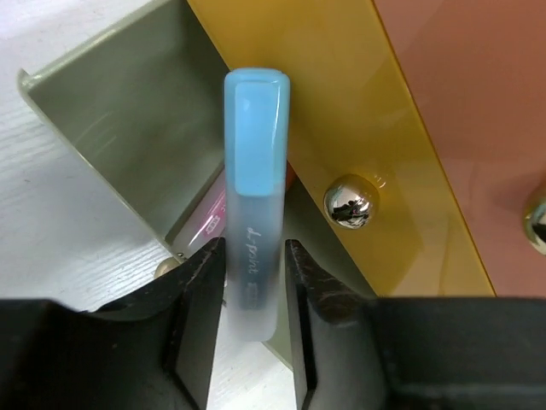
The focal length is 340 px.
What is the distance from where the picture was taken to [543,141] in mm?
82

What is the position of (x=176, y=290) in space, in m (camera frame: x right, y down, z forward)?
(-0.023, 0.021, 0.086)

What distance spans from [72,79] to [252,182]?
77 mm

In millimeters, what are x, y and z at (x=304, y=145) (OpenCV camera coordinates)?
(17, -28, 150)

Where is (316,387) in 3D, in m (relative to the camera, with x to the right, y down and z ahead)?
(0.011, 0.037, 0.070)

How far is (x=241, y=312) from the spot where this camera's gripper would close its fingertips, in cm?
3.0

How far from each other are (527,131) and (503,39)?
0.02 metres

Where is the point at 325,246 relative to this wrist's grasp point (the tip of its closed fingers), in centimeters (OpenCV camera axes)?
(4.6, 1.0, 8.3)

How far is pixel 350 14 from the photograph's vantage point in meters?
0.09

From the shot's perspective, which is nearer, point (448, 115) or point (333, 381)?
point (333, 381)

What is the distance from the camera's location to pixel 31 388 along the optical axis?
0.03 metres

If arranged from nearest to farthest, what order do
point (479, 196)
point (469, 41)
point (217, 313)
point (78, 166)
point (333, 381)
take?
point (333, 381) → point (469, 41) → point (479, 196) → point (217, 313) → point (78, 166)

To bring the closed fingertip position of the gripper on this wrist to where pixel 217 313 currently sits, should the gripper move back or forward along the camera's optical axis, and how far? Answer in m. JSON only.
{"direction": "back", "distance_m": 0.024}

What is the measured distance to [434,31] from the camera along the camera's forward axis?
0.272ft

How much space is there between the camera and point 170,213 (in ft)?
0.73

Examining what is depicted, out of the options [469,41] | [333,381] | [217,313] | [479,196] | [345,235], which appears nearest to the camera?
[333,381]

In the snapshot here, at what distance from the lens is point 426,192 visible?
120mm

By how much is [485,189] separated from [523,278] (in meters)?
0.04

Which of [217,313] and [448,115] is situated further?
[217,313]

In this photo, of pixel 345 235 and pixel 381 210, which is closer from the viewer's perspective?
pixel 381 210

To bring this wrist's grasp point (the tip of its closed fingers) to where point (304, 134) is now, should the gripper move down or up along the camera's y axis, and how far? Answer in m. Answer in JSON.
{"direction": "up", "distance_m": 0.048}

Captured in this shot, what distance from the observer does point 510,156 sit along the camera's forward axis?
0.09 meters

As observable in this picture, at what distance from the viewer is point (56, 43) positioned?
0.19m

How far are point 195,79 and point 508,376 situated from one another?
18.9 cm

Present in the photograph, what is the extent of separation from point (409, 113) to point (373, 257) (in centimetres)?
9.8

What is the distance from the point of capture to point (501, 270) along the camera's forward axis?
121 millimetres

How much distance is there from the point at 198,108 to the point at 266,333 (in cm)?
13.4
